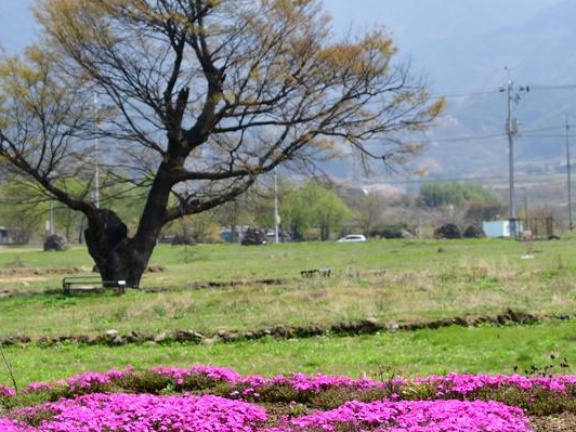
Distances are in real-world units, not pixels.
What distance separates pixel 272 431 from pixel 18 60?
28.6 metres

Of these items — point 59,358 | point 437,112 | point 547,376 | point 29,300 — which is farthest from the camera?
point 437,112

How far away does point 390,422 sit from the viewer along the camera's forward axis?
10.6 meters

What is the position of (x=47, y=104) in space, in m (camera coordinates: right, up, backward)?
(-8.53, 3.96, -35.39)

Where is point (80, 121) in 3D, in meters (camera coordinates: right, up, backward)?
(-7.36, 3.35, -35.52)

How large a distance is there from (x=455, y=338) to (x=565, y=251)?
3199cm

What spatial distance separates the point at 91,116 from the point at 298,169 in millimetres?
7564

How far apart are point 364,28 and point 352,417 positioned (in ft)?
88.7

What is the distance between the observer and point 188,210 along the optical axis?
3551cm

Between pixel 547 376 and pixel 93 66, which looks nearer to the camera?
pixel 547 376

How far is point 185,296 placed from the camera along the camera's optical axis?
26.6 metres

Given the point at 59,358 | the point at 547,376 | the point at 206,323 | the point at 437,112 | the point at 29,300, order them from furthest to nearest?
the point at 437,112
the point at 29,300
the point at 206,323
the point at 59,358
the point at 547,376

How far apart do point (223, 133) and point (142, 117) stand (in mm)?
3147

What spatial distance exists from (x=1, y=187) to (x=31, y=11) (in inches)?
262

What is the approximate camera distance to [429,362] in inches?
604

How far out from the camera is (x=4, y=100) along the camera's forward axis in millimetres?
34615

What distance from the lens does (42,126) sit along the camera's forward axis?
3537 cm

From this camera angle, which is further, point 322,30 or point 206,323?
point 322,30

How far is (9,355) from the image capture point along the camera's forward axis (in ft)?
58.1

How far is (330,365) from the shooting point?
1531cm

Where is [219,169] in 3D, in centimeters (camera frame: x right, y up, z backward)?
(-244, 165, -3572)

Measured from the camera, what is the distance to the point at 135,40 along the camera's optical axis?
34.8 metres

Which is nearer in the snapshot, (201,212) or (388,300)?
(388,300)
